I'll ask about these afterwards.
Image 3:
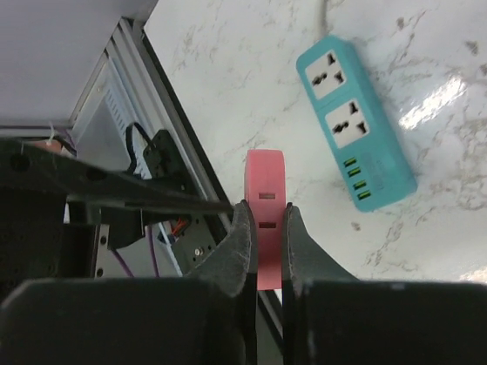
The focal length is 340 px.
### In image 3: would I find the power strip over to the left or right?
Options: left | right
right

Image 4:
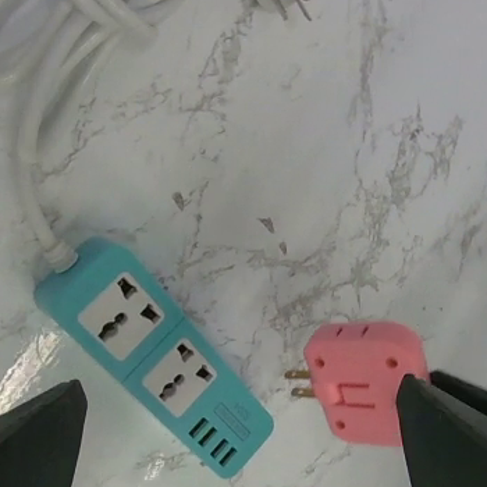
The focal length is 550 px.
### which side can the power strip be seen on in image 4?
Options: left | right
left

